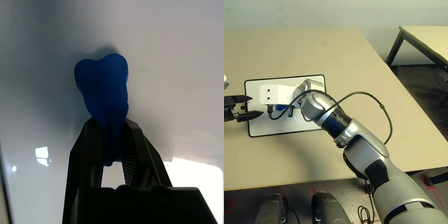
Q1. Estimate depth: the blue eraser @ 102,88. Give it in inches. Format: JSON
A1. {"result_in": 5.0}

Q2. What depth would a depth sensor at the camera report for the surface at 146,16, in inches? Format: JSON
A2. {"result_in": 5.3}

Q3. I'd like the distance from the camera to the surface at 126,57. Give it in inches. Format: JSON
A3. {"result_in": 5.7}

